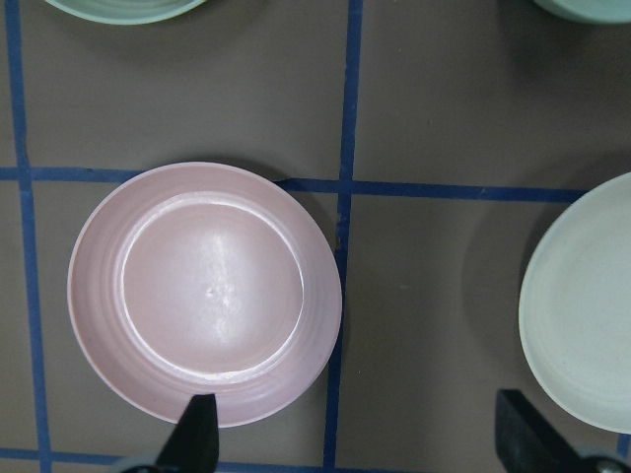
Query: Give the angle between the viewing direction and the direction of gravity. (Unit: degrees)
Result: 11
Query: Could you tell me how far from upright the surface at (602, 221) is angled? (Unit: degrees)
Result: 70
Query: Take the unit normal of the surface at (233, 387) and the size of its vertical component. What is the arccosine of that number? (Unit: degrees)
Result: 23
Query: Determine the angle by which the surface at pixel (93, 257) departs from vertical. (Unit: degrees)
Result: 63
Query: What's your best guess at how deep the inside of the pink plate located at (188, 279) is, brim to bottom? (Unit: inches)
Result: 0.8
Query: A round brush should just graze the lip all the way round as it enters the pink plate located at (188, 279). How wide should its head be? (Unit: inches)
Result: 7.6
